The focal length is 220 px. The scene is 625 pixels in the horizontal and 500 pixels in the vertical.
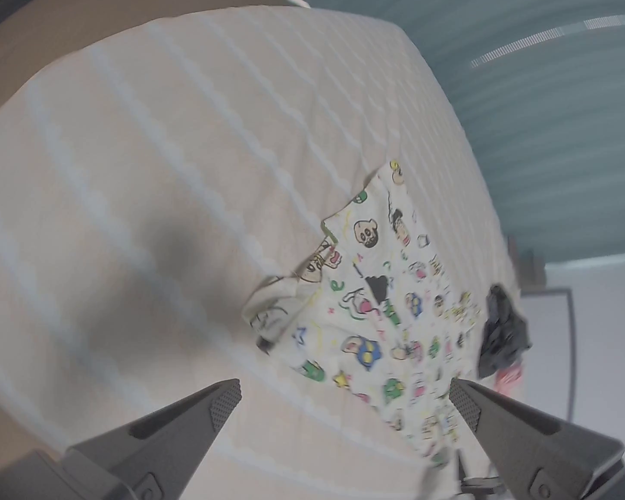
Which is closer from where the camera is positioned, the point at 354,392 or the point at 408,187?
the point at 354,392

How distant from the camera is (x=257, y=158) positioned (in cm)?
22.6

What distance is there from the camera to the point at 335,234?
255 mm

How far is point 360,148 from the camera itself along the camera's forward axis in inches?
12.98

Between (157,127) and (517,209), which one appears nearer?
(157,127)

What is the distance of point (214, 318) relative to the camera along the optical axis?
6.76 inches

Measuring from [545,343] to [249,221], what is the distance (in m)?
1.881

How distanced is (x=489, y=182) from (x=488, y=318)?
1.096 m

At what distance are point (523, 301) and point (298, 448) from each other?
6.616 ft

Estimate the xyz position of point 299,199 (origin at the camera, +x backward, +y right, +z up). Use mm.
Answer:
(-246, -15, 55)

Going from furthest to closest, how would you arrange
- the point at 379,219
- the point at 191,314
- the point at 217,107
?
the point at 379,219 > the point at 217,107 > the point at 191,314

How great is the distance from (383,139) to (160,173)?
35.8cm

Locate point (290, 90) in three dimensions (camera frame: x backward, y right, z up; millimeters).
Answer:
(-272, -34, 215)

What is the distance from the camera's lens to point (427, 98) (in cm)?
63.2

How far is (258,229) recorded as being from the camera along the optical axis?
0.212 metres

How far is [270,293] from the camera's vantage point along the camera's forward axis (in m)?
0.187

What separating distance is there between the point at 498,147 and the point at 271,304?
5.323 feet

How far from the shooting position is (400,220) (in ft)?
1.176

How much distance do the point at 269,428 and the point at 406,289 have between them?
0.276 metres

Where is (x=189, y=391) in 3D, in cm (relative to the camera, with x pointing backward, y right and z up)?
(-14.6, -10.0, -10.6)

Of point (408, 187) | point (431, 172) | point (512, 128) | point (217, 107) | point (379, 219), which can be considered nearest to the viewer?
point (217, 107)

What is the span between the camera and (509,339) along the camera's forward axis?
1.885 feet

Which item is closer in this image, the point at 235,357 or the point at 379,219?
the point at 235,357
